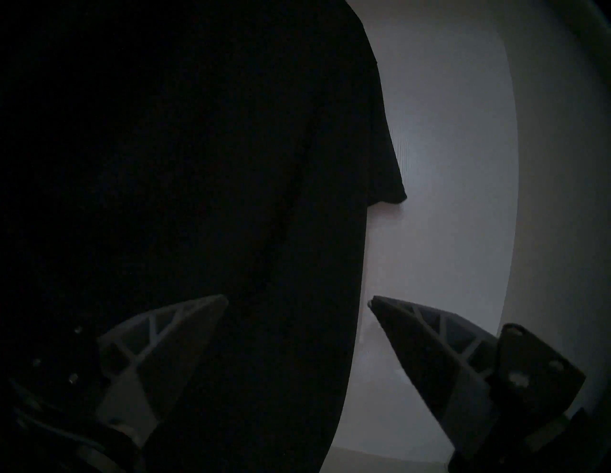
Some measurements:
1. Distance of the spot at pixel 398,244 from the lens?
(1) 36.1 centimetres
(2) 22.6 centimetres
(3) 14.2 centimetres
(1) 36.1 centimetres
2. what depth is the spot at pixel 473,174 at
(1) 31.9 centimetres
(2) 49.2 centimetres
(1) 31.9 centimetres
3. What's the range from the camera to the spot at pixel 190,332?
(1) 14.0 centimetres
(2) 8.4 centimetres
(2) 8.4 centimetres
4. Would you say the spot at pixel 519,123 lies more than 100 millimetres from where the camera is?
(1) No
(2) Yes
(2) Yes
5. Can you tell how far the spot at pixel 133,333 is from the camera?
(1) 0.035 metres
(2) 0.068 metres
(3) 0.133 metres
(2) 0.068 metres
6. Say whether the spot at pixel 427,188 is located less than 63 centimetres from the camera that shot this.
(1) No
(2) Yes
(2) Yes
